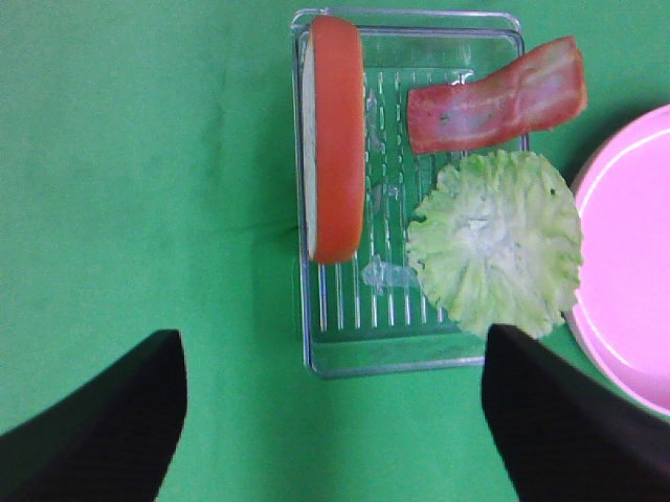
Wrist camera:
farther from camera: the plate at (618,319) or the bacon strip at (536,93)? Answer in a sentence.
For the plate at (618,319) versus the bacon strip at (536,93), the deeper object is the plate.
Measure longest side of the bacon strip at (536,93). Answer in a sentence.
At its longest, the bacon strip at (536,93) measures roughly 106 millimeters.
